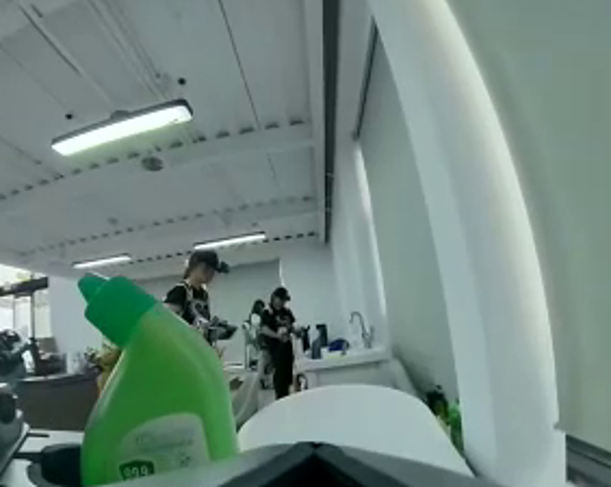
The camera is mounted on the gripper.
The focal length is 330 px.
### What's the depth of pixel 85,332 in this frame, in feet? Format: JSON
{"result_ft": 12.0}

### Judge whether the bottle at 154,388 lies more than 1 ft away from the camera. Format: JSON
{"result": false}

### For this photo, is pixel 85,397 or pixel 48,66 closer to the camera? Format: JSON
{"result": "pixel 48,66"}

